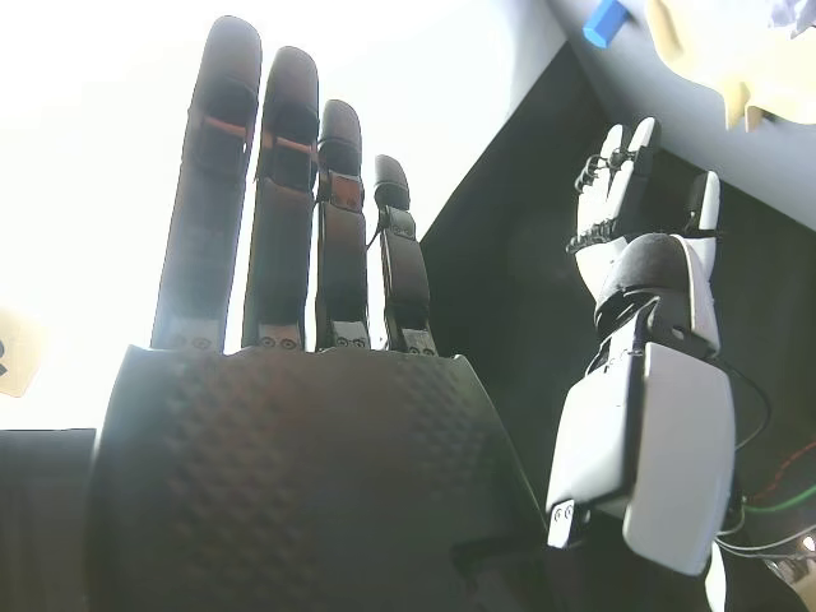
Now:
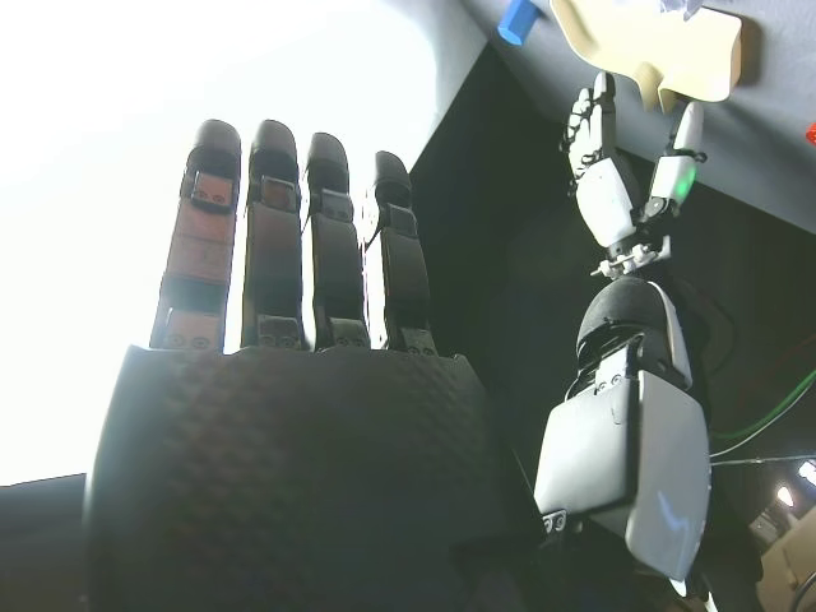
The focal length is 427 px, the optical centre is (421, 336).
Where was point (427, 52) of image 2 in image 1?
[505, 48]
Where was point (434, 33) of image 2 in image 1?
[513, 29]
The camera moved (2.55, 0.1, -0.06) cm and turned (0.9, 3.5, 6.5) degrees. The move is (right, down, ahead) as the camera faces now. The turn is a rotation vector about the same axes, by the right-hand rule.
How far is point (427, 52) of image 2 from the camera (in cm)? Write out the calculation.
Match in image 1: (505, 48)
Lens distortion: small
Corrected for the turn = (505, 48) rotated by (-0.9, -3.5, -6.5) degrees = (446, 54)
Shift in x = 446 − 427 = 19 px
Pixels from centre = 446 − 421 = 25 px
Depth = (focal length × move right − pixels from centre × move ahead) / shift = (427 × 2.55 − 25 × (-0.06)) / 19 = (1088.85 − (-1.5)) / 19 = 1090.35 / 19 = 57.4 cm
